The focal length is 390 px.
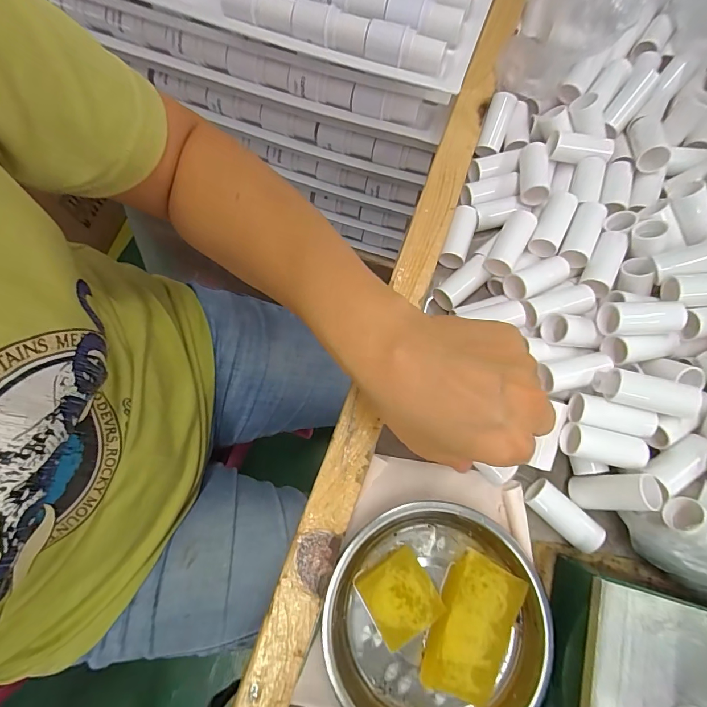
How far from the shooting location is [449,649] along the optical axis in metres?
0.228

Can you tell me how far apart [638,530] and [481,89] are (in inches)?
14.04

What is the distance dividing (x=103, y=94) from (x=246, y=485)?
1.142ft

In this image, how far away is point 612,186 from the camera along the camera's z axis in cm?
31.6

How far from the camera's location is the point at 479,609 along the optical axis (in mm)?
234

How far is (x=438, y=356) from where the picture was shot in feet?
0.628

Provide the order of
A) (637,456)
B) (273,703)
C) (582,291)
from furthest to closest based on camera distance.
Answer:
(582,291)
(637,456)
(273,703)

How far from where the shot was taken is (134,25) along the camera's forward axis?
34.1cm

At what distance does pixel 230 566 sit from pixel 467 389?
27.8 centimetres

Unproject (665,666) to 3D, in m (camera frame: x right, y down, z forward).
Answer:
(0.160, 0.161, 0.201)

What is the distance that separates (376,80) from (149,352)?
0.287 m

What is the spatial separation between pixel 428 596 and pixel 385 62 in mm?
367

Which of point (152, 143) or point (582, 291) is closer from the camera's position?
point (152, 143)

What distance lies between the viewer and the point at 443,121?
0.348 meters

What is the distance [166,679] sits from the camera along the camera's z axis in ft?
2.509

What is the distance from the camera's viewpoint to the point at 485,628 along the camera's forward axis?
23.2cm

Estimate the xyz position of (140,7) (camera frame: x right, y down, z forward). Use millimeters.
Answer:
(-178, -288, 327)

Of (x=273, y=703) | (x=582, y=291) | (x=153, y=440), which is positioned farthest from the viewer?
(x=153, y=440)

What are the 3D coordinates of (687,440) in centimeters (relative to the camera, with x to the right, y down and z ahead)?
(21.0, 5.5, 24.6)

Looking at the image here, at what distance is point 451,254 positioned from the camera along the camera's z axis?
299mm

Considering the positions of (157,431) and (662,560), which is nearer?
(662,560)

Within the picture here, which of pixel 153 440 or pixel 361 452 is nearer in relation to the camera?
pixel 361 452

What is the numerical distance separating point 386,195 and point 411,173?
1.96 inches
